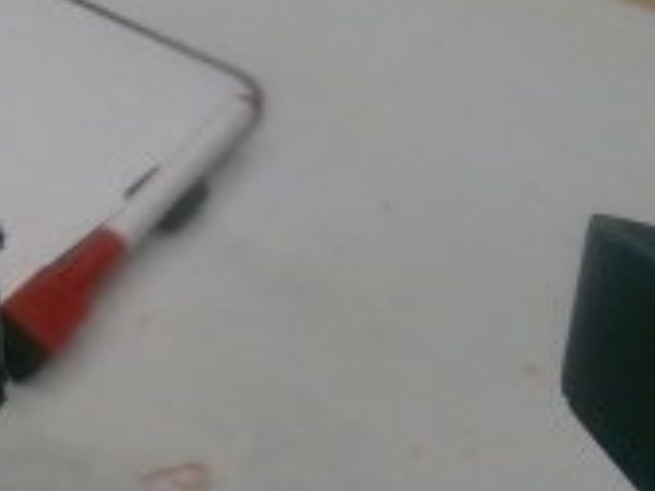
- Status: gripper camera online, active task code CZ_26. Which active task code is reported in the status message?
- The active task code is CZ_26.
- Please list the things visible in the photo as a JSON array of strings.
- ["red and white marker", "white panel with a thin dark edge", "pale surface with faint red marks", "dark gripper finger"]
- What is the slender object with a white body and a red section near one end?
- A marker
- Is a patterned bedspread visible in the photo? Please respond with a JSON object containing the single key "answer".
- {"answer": "no"}
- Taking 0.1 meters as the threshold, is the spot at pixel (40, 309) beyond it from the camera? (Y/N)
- Y.
